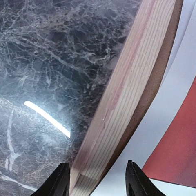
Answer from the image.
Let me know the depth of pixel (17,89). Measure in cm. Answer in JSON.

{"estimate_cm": 9.9}

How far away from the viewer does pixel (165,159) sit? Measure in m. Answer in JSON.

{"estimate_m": 0.107}

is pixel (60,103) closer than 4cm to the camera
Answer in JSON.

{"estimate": false}

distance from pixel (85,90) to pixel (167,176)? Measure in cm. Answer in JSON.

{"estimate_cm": 11.3}

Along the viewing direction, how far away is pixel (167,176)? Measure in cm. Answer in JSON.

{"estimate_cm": 11.1}

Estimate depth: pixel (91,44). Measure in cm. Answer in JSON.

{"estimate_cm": 9.5}

